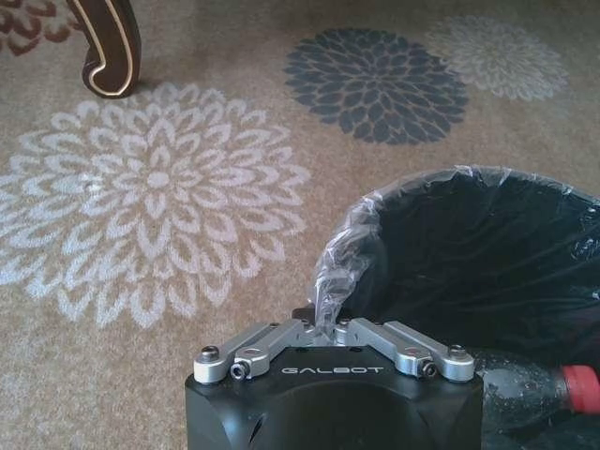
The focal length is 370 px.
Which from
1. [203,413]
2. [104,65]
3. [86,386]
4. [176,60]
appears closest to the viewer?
[203,413]

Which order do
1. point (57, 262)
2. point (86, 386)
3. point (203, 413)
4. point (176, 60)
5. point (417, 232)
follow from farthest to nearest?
point (176, 60) → point (57, 262) → point (86, 386) → point (417, 232) → point (203, 413)

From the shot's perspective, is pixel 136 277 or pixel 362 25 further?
pixel 362 25

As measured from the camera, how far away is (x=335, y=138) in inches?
25.37

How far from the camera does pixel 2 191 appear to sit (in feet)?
1.663

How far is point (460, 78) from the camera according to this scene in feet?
2.592

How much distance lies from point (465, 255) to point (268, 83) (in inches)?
22.83

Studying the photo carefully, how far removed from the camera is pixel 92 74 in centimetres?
59.1

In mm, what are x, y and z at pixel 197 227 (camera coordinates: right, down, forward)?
(-145, -4, 516)

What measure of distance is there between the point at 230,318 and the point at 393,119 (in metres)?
0.473

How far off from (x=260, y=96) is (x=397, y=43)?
37.6 cm

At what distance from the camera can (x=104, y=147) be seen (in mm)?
571

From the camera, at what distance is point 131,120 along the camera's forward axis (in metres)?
0.608

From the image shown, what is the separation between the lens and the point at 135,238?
495 mm

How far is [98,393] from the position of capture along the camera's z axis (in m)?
0.391

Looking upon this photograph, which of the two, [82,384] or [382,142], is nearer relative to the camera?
[82,384]

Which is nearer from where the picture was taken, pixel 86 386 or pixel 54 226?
pixel 86 386

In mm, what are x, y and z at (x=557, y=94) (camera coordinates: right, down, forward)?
(560, -298, 804)

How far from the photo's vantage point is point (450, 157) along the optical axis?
2.149ft

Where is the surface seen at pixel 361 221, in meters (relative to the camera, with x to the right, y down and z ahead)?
(0.031, -0.004, 0.194)

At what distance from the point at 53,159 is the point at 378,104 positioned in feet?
1.830

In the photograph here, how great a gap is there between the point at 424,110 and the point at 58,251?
25.84 inches

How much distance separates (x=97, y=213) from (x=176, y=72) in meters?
0.327
